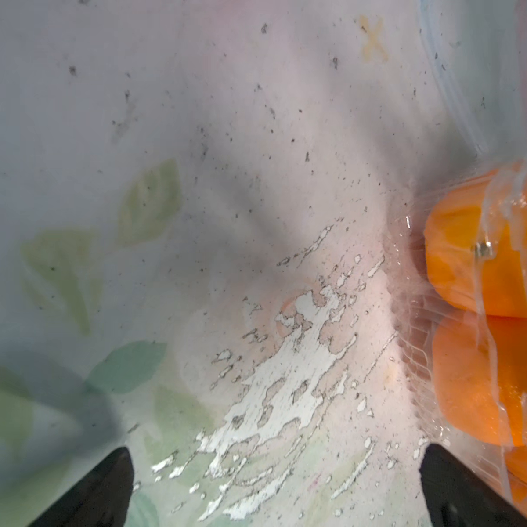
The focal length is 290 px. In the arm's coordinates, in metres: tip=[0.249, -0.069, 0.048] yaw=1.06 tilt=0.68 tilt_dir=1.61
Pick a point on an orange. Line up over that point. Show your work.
Orange: pixel (472, 410)
Spot straight below the gripper: (226, 395)
Offset right in the picture ≈ 0.127 m
Offset up in the picture ≈ -0.026 m
Picture right, in the arm's axes = (cos(yaw), sin(yaw)) = (cos(1.06), sin(1.06)) = (0.489, 0.872)
Picture up, in the arm's axes = (-sin(yaw), cos(yaw)) = (-0.872, 0.489)
Move = offset right × picture right + offset up × picture up = 0.127 × (0.489, 0.872) + (-0.026) × (-0.872, 0.489) = (0.085, 0.098) m
Target = tip + move = (0.249, -0.069) + (0.085, 0.098) = (0.334, 0.029) m
Distance to move = √(0.085² + 0.098²) = 0.130 m
Lined up to begin with (within 0.02 m)? 0.130 ≥ 0.02, so no
